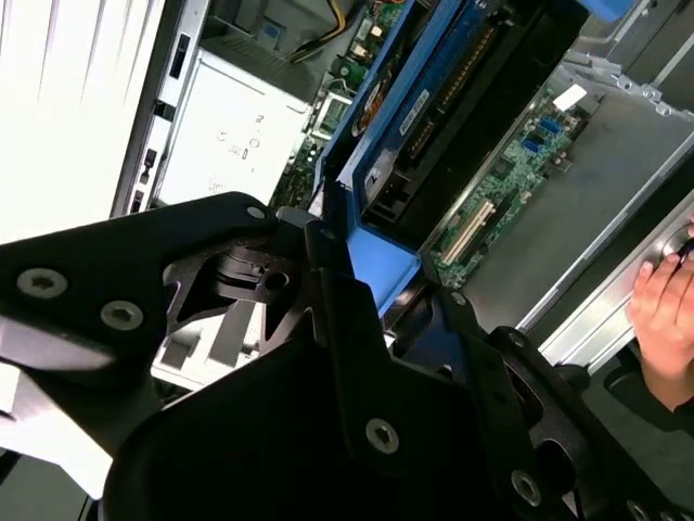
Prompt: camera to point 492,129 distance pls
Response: about 0.118 m

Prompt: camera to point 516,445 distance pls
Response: about 0.076 m

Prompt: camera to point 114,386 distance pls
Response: about 0.065 m

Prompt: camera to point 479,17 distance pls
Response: about 0.113 m

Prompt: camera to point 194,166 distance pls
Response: about 0.305 m

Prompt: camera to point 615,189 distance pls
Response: about 0.350 m

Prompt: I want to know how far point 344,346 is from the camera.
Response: about 0.078 m

